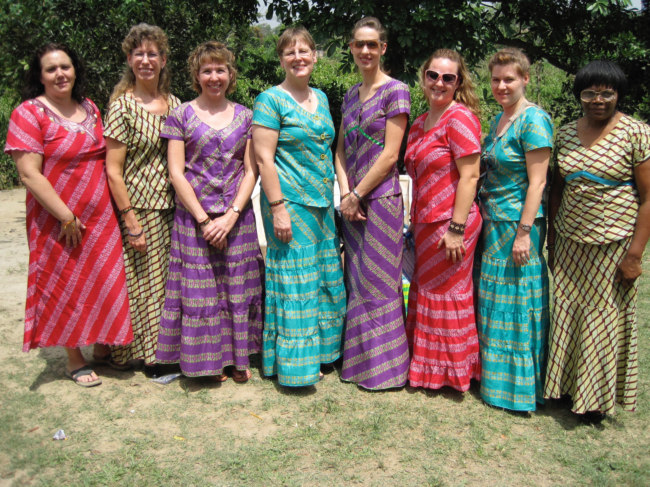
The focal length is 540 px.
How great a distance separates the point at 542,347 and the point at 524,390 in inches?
11.1

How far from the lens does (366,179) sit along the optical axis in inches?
130

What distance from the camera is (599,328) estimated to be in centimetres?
301

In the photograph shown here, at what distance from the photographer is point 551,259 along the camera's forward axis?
130 inches

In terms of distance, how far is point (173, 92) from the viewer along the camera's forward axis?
6.71 meters

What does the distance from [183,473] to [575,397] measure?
2201 millimetres

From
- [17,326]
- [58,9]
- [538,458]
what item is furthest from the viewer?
[58,9]

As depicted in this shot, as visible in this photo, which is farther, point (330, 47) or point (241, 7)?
point (241, 7)

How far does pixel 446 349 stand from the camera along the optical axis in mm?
3395

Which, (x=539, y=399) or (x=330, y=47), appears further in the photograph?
(x=330, y=47)

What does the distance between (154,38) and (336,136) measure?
13.4 ft

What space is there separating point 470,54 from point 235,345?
3.47m

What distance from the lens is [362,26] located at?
10.5 ft

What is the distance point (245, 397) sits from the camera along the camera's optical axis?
138 inches

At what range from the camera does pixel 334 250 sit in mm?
3592

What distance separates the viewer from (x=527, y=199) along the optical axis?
9.98ft

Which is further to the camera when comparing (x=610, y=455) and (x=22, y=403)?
(x=22, y=403)

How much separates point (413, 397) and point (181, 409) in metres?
1.46

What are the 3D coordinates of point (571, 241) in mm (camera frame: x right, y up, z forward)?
(1403, 14, 3076)

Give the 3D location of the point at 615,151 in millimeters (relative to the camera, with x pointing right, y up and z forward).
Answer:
(1541, 486, 2871)

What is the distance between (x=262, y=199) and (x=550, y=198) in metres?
1.80

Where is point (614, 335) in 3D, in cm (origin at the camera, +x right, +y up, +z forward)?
(161, -51, 300)

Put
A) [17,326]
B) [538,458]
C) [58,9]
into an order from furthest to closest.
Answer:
[58,9] → [17,326] → [538,458]
